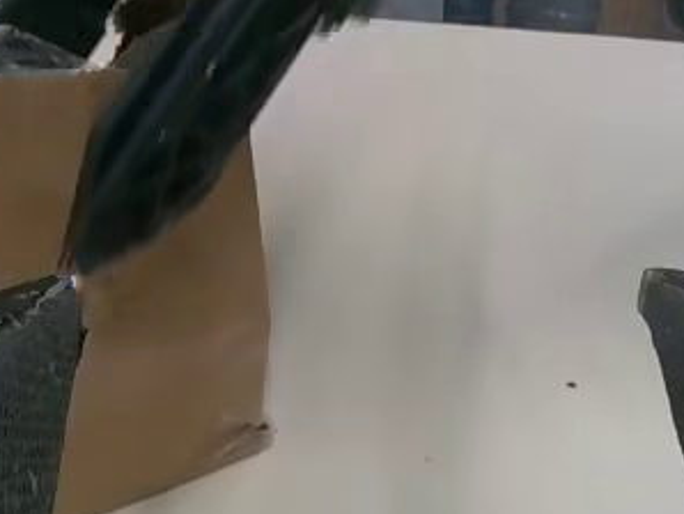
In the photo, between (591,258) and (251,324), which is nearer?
(251,324)

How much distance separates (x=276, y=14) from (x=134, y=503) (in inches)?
5.84

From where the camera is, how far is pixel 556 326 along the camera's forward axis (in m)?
0.336

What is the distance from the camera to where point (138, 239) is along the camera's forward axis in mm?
191

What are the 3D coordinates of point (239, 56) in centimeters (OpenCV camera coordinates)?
(-2.1, -4.0, 18.1)

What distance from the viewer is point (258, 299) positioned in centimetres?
25.3

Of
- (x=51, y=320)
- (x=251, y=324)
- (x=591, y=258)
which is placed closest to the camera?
(x=51, y=320)

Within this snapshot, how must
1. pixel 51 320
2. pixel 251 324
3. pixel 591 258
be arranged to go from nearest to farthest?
pixel 51 320 < pixel 251 324 < pixel 591 258

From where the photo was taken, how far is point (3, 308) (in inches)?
3.34

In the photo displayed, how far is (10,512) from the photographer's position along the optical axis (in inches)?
3.02

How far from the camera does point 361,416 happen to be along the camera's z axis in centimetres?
29.3

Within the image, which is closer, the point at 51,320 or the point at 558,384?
the point at 51,320

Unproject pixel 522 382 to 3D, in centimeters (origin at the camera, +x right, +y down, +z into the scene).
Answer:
(6.0, 4.2, 30.9)

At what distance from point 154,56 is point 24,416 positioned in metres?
0.112

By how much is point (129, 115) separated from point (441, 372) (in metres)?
0.167

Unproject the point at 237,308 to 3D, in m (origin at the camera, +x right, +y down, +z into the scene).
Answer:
(-0.029, 0.014, 0.250)

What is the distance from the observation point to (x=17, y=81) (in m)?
0.183

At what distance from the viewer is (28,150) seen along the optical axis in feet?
0.623

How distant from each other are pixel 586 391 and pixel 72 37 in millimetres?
197

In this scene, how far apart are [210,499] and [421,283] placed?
13.3 centimetres

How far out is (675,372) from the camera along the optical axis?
0.100m

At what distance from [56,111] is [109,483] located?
11.2 centimetres
